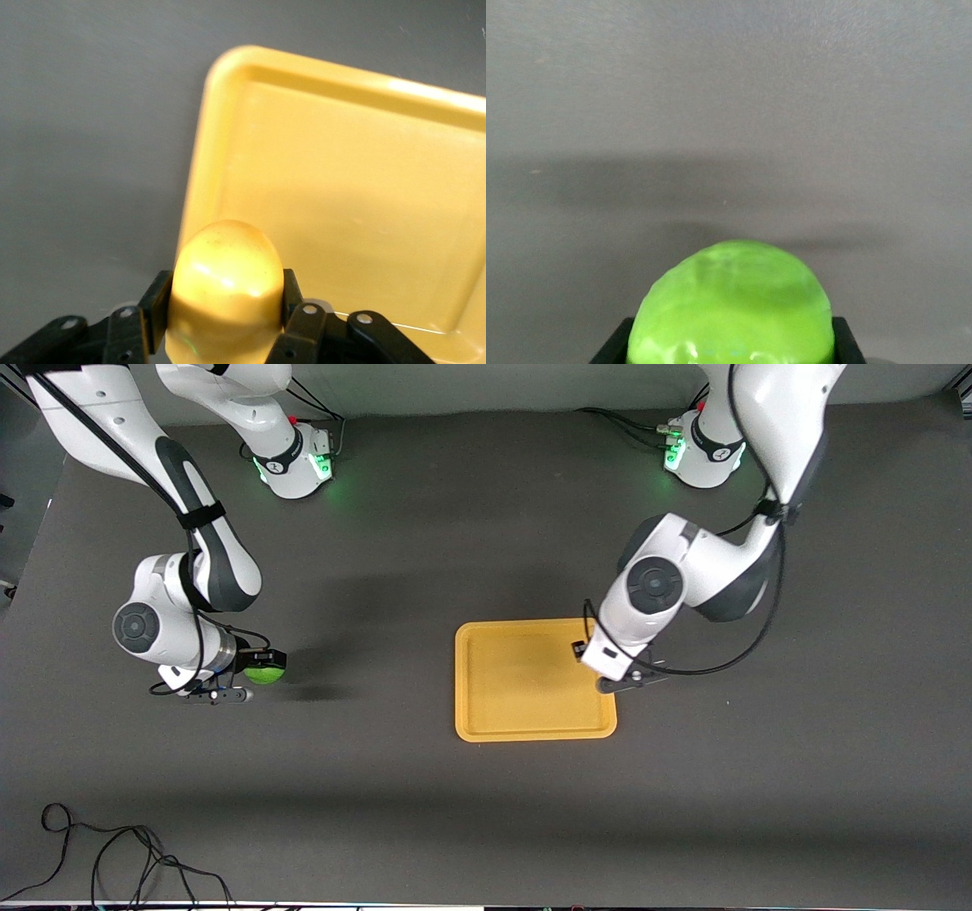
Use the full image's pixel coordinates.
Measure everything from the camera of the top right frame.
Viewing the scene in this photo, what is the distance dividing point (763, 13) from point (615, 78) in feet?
0.28

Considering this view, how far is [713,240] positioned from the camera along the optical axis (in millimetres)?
228

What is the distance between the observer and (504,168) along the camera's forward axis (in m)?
0.23

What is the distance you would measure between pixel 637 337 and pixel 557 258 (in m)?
0.14

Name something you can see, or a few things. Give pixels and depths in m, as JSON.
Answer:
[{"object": "apple", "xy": [730, 334], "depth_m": 0.114}]

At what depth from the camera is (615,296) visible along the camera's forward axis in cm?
24.2

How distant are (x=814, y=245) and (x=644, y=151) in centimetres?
11.4

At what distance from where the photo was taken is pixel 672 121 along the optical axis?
0.21 m

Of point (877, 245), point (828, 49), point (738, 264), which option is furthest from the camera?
point (877, 245)

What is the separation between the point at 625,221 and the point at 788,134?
10.9 centimetres

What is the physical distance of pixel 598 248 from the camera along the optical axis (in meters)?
0.23

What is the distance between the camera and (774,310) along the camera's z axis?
12.1 cm

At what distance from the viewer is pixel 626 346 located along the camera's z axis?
131mm

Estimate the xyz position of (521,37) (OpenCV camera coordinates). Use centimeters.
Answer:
(-10.8, -7.6, 20.9)

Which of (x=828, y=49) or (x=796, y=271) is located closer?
(x=796, y=271)

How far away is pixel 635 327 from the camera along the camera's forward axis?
0.412 feet

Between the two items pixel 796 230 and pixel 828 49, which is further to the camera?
pixel 796 230

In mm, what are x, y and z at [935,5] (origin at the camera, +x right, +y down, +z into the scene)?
(104, -89, 189)
